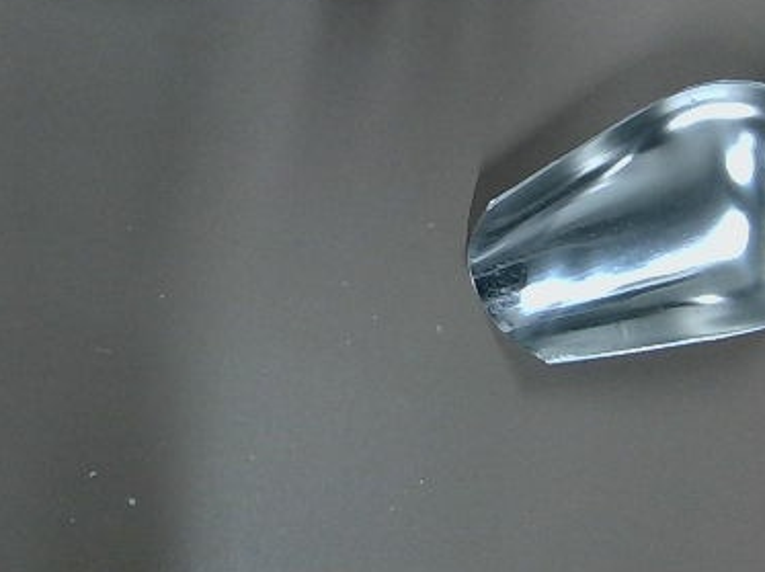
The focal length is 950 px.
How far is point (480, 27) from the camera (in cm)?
39.9
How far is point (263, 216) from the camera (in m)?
0.390
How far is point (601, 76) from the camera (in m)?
0.402
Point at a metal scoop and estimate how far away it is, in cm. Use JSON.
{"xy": [702, 222], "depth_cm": 37.7}
